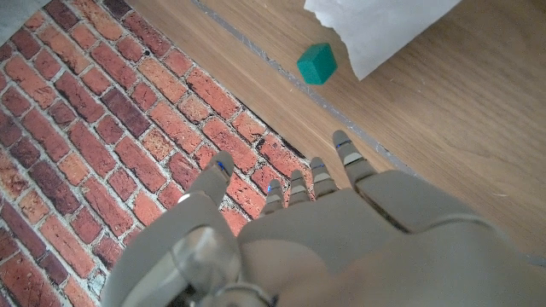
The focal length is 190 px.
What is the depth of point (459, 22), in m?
0.106
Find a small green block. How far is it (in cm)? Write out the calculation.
Pixel: (316, 63)
Opposite edges: (309, 47), (326, 81)
Apparent size = √((326 − 309)² + (81 − 47)²) = 38 px
True size ≈ 3.6 cm
Distance = focal length × true size / apparent size = 190 × 3.6 / 38 = 18.0 cm
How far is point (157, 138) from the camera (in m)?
0.536
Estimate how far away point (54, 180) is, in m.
0.532
